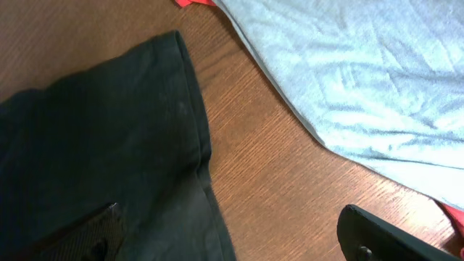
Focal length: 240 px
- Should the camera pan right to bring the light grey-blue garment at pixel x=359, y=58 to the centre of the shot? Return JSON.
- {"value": "yes"}
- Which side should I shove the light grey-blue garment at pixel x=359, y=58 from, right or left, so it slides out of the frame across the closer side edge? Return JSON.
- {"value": "left"}
